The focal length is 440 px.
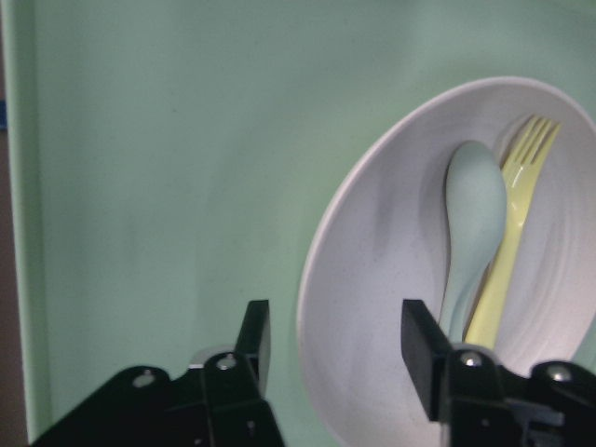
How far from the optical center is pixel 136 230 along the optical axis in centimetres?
15.5

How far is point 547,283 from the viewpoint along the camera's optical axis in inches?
9.89

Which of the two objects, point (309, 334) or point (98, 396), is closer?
point (98, 396)

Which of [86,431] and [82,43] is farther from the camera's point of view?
[82,43]

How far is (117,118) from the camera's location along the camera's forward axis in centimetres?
14.5

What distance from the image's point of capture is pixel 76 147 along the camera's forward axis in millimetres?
141

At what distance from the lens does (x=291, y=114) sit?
168mm

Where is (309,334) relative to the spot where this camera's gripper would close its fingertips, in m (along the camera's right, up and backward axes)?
(-0.010, -0.009, -0.027)

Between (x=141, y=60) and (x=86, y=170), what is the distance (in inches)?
1.61

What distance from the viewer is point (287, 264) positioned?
0.600ft

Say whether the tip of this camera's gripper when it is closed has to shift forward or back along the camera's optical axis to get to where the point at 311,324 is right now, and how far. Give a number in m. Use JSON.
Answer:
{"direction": "forward", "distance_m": 0.026}

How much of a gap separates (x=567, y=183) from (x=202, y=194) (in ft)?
0.617

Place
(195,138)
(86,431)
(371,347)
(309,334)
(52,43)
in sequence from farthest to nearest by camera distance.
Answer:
(371,347) → (309,334) → (195,138) → (52,43) → (86,431)

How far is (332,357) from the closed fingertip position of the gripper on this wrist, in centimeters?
4.4

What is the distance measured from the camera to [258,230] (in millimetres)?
174

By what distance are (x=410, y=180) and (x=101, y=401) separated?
5.65 inches

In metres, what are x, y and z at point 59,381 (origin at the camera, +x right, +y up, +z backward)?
(-0.089, -0.057, -0.156)

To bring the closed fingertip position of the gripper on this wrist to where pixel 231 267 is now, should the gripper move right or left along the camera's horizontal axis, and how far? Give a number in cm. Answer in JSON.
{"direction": "left", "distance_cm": 4.1}

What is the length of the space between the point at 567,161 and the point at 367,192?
0.116 meters

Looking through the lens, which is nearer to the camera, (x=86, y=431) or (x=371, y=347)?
(x=86, y=431)

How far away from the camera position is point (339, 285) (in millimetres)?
189

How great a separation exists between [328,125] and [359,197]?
0.105 feet

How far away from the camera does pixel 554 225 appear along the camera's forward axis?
9.47 inches

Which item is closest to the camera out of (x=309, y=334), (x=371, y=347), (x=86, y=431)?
(x=86, y=431)

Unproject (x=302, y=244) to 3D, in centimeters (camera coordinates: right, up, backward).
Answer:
(-0.1, -0.9, -18.3)

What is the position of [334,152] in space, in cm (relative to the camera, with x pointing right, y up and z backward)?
(1.2, 2.9, -17.9)

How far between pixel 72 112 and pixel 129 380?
8.7cm
